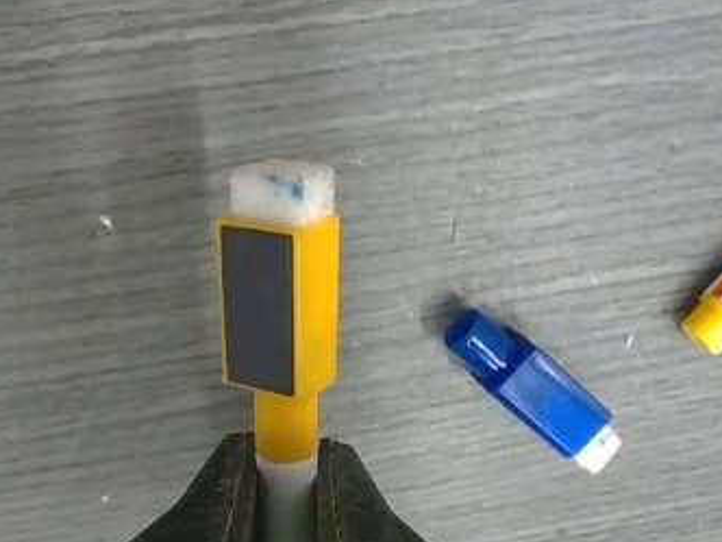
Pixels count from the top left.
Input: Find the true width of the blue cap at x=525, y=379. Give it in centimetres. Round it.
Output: 1 centimetre
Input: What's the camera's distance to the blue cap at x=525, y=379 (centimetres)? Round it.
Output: 15 centimetres
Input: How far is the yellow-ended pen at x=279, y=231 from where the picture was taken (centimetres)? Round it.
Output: 11 centimetres
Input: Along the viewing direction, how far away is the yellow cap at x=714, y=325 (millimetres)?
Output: 159 millimetres
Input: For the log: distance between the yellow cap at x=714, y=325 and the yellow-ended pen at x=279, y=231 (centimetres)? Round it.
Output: 10 centimetres
